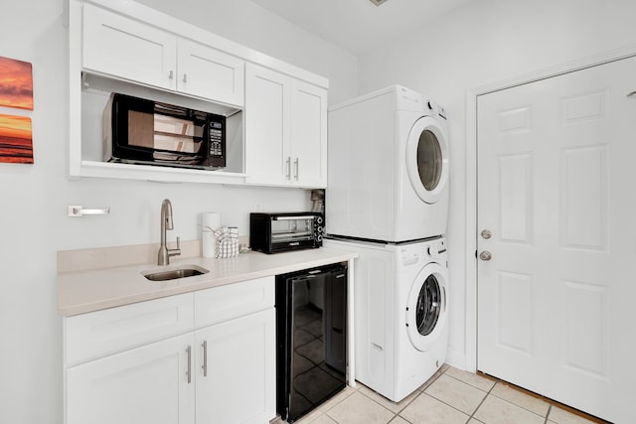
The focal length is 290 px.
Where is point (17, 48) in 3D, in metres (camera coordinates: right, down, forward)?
(-1.44, -0.79, 1.40)

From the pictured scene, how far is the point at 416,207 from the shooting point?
195 cm

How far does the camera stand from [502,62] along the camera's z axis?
6.79ft

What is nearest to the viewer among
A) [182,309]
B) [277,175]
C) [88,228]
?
[182,309]

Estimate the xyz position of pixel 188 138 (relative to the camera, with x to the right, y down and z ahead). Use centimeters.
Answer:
(-72, -41, 161)

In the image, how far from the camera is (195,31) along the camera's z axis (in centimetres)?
158

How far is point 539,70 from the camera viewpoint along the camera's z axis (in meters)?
1.90

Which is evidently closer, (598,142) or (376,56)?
(598,142)

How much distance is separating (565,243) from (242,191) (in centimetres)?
217

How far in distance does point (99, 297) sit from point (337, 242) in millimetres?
1510

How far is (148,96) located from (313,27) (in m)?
1.61

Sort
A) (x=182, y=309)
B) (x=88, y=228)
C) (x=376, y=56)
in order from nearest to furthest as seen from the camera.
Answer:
1. (x=182, y=309)
2. (x=88, y=228)
3. (x=376, y=56)

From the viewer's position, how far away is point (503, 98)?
2068 millimetres

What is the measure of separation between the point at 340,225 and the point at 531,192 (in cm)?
132

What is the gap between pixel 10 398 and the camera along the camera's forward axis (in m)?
1.38

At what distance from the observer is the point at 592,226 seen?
1731 millimetres

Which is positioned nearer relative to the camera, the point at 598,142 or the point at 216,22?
the point at 598,142

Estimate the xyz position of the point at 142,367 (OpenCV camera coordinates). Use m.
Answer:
(-0.71, 0.63, 1.18)

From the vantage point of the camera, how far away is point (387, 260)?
1.90 m

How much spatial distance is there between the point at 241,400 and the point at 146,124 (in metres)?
1.47

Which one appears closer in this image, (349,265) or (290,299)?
(290,299)

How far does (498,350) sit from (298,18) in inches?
119

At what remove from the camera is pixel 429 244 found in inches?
82.4
